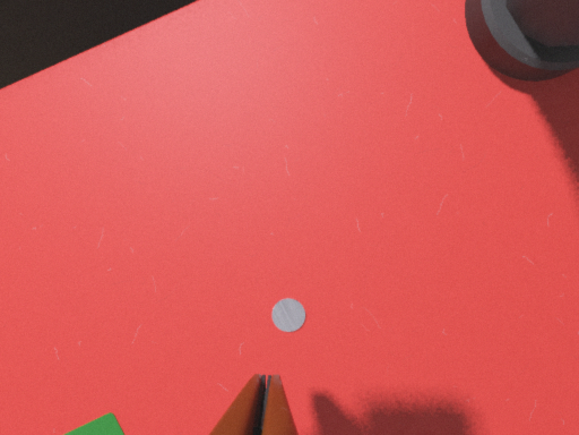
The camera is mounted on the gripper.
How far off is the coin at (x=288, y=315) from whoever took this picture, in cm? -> Roughly 20.9 cm.
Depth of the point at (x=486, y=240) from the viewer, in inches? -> It's about 8.2 in away.
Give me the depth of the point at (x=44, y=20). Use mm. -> Around 535 mm.
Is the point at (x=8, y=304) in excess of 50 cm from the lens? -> no
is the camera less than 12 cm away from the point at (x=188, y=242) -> no
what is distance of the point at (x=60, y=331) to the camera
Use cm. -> Depth: 21.2 cm.
